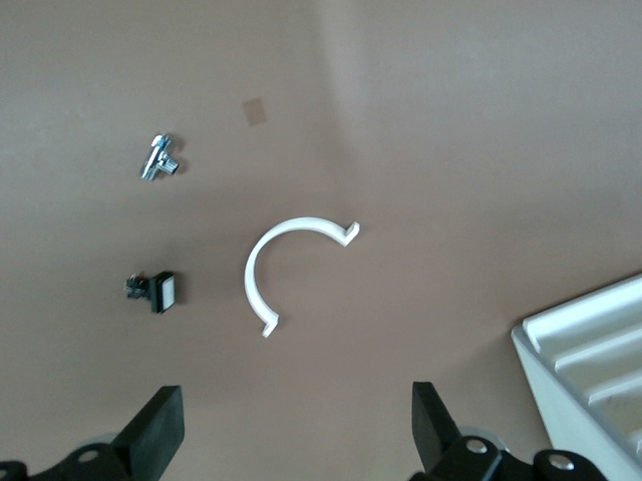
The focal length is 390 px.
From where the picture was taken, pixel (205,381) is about 22.9 in away.
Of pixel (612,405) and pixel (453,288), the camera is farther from pixel (453,288).
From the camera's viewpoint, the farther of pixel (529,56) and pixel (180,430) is pixel (529,56).
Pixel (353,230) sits 19.7 in from the camera.
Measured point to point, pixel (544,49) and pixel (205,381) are 24.8 in apart.
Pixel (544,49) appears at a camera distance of 17.9 in.
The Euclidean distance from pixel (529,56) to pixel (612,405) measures 15.8 in.
